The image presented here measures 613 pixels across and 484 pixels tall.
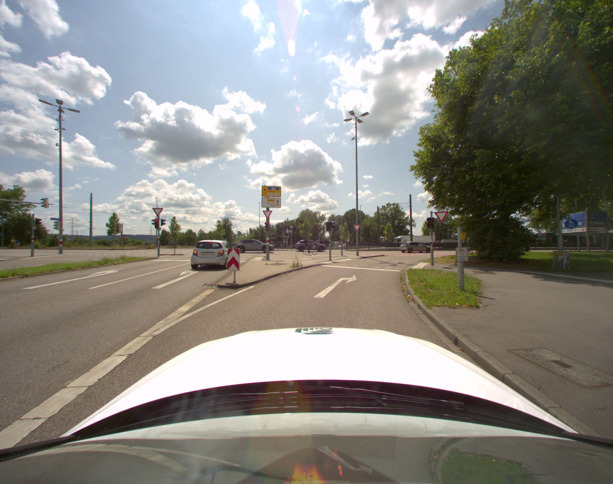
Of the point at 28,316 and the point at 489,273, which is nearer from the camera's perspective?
the point at 28,316

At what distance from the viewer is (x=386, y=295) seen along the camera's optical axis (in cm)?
670

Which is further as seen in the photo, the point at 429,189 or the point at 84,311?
the point at 429,189

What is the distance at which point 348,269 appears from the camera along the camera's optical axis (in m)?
12.9

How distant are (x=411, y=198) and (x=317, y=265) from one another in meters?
28.5

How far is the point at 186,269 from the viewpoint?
11.9 metres

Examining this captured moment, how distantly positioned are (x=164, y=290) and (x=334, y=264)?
10628mm

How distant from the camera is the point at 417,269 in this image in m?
12.2

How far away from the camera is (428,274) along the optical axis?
1009cm

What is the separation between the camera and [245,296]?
6.42 m

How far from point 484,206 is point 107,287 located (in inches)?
845

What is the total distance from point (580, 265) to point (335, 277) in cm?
1791

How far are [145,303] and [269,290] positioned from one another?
316cm

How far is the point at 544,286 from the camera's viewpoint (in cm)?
788

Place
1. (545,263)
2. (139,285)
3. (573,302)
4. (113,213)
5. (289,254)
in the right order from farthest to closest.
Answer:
(113,213)
(289,254)
(545,263)
(139,285)
(573,302)

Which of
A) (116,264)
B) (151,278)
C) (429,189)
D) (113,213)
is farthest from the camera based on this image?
(113,213)

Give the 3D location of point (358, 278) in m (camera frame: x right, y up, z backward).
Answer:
(2.05, -1.61, -9.93)

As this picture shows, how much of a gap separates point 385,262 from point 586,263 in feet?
43.8

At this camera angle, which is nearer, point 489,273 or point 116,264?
point 489,273

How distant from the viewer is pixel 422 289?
6.83m

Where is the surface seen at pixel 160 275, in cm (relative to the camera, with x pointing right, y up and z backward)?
(-634, -146, -966)

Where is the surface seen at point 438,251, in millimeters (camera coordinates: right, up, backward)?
(18303, -1566, -32858)

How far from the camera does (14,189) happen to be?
166 ft
